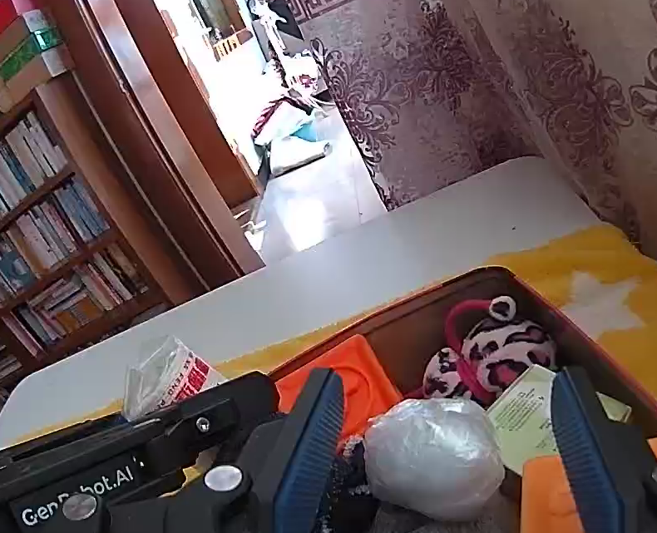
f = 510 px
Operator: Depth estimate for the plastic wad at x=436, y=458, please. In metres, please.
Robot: The camera is 0.13 metres from the plastic wad at x=436, y=458.
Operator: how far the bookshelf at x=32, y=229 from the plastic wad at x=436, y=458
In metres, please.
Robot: Estimated: 1.81 metres.
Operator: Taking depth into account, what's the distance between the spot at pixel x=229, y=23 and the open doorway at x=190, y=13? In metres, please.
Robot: Close to 1.12 metres.
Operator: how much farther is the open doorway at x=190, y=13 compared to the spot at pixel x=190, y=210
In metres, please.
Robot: Roughly 1.16 metres farther from the camera.
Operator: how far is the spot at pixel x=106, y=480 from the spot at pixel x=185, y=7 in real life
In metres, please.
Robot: About 3.25 metres.
